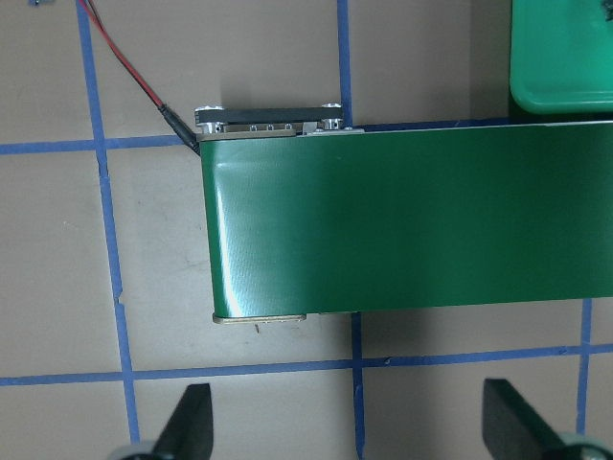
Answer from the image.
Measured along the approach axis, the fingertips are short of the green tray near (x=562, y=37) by 11 inches.
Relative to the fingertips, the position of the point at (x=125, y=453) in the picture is lower.
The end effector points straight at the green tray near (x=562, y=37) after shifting 9 inches right and 8 inches up.
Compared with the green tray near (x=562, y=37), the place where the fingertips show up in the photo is lower.
